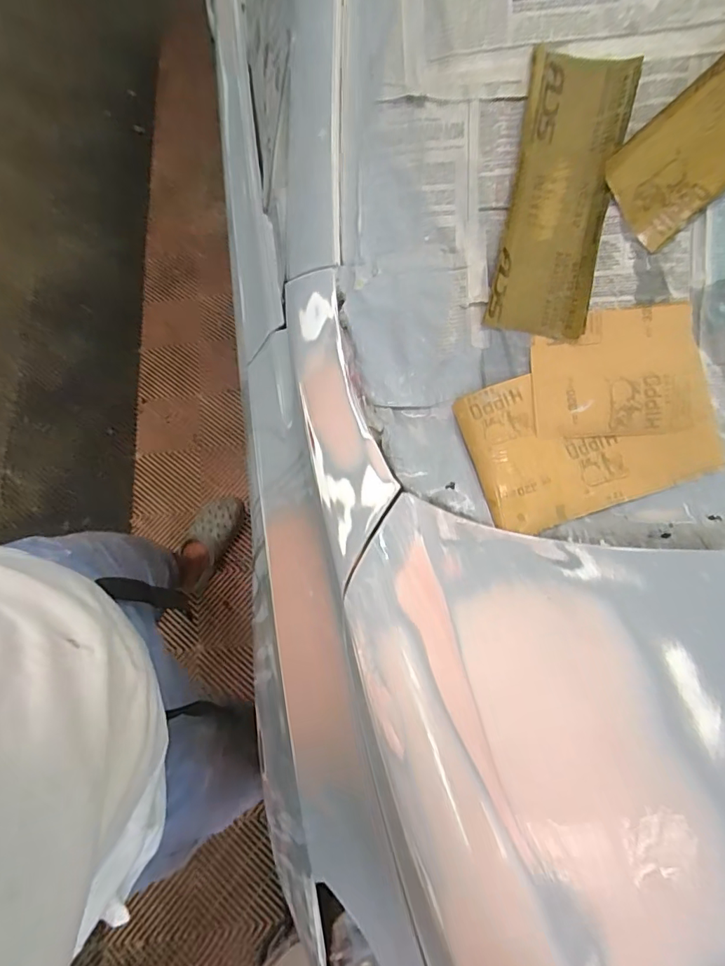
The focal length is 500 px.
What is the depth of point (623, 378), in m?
0.449
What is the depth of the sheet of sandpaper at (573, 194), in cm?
44.0
